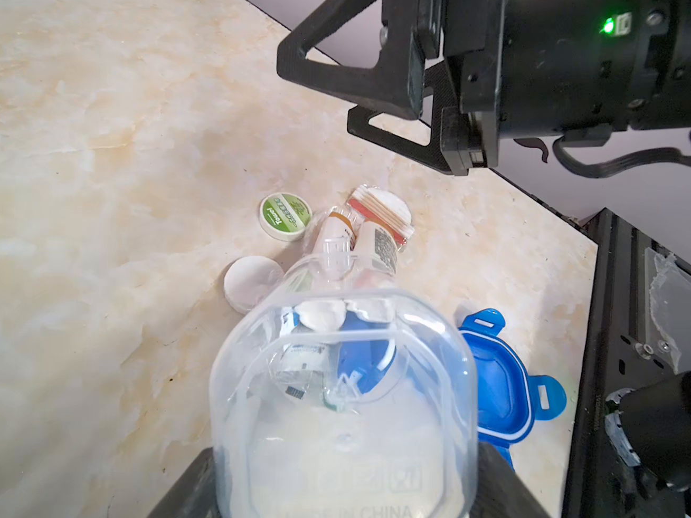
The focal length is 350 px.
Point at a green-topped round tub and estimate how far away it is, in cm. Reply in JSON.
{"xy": [285, 217], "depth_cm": 31.3}
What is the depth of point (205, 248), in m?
0.276
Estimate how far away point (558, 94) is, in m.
0.145
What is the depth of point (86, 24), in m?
0.381
